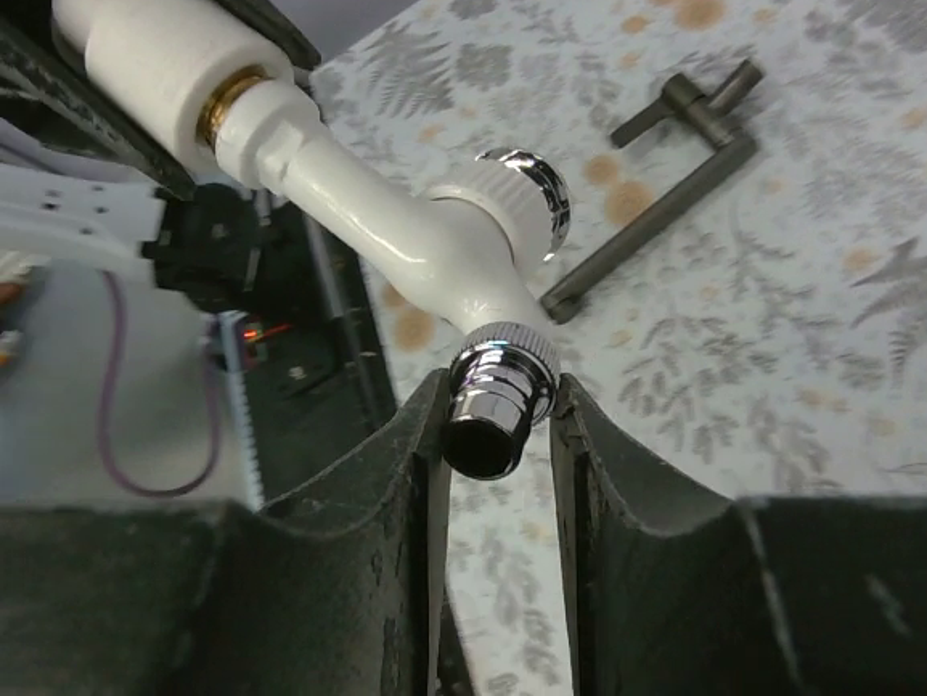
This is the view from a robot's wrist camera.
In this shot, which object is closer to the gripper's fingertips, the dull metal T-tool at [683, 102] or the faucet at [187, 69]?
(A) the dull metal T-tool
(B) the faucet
(B)
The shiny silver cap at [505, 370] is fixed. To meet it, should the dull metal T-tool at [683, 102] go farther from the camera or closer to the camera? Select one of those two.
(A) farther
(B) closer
(B)
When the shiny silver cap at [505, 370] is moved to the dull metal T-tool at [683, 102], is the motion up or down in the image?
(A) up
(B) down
(A)
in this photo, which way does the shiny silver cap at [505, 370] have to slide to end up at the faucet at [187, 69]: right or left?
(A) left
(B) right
(A)
